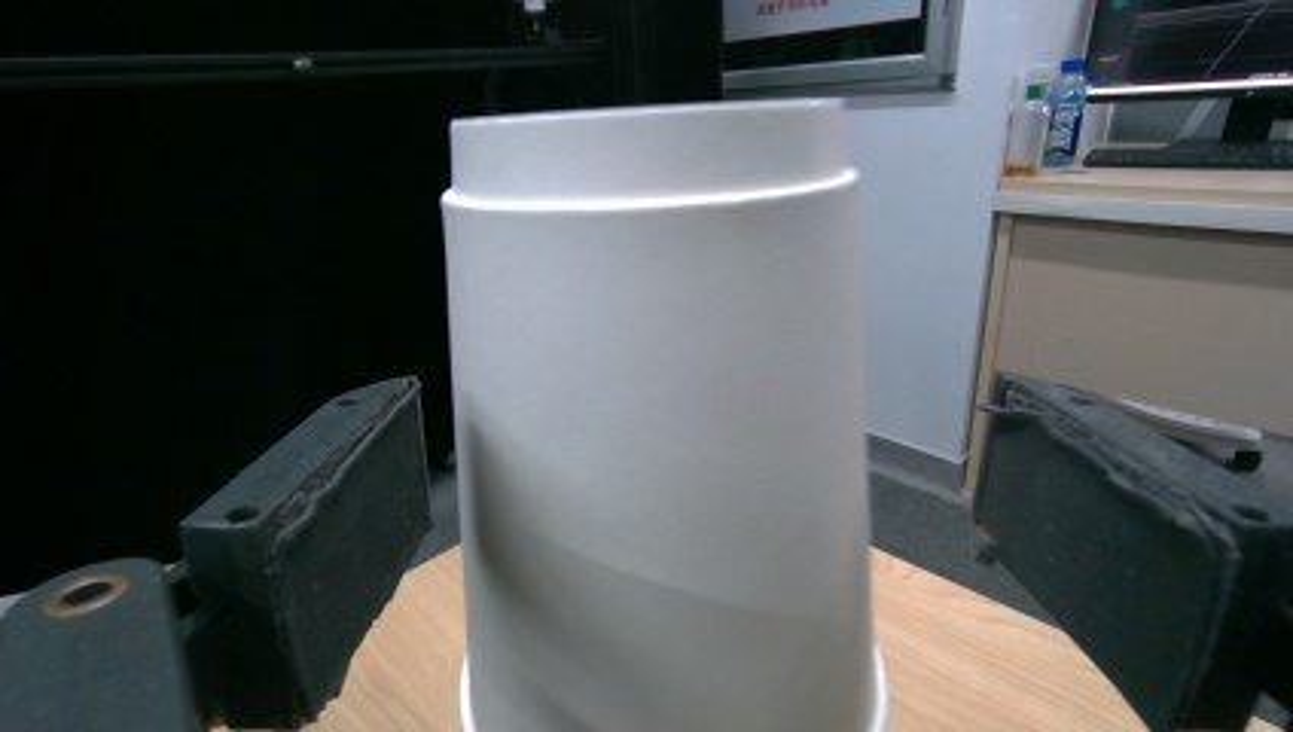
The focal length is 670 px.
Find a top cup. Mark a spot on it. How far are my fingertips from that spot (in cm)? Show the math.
Where the fingertips would meet: pixel (697, 404), depth ≈ 11.2 cm
Top cup: pixel (663, 443), depth ≈ 8.5 cm
Forward = object depth - fingertip depth = 8.5 - 11.2 = -2.7 cm
Right of the fingertips ≈ -0.7 cm
Down from the fingertips ≈ 0.3 cm
Total distance = √(forward² + right² + down²) = √((-2.7)² + (-0.7)² + 0.3²) = 2.8 cm
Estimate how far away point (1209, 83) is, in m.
1.363
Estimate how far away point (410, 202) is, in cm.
127.9
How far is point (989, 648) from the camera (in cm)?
44.5
